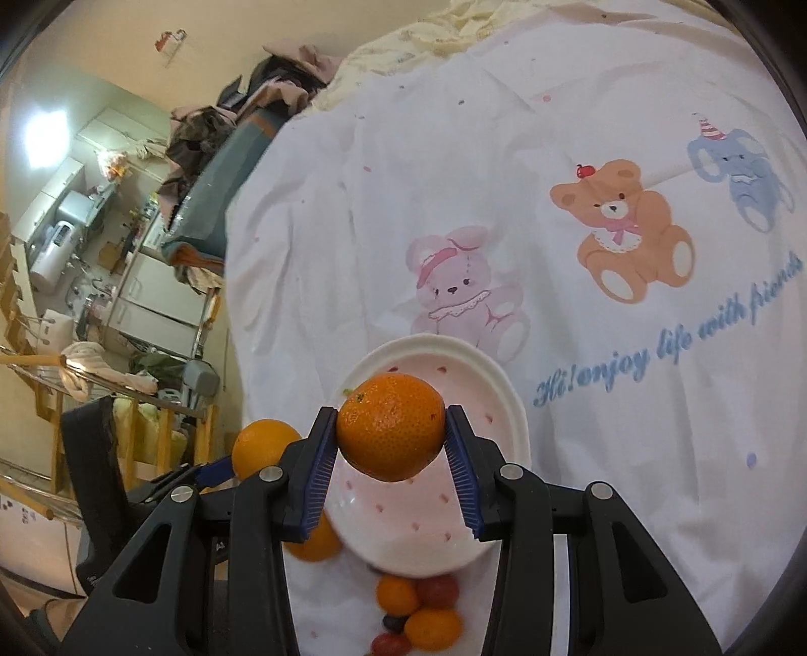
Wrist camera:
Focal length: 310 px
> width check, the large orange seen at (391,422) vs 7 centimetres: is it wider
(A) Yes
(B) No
(B)
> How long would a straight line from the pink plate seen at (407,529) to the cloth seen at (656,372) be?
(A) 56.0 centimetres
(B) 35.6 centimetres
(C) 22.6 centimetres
(C)
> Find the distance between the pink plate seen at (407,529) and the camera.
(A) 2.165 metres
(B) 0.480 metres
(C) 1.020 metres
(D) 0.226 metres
(D)
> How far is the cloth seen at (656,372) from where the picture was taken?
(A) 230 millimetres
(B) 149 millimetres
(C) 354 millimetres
(B)
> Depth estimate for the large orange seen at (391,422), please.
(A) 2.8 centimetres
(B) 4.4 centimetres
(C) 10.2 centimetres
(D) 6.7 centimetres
(C)
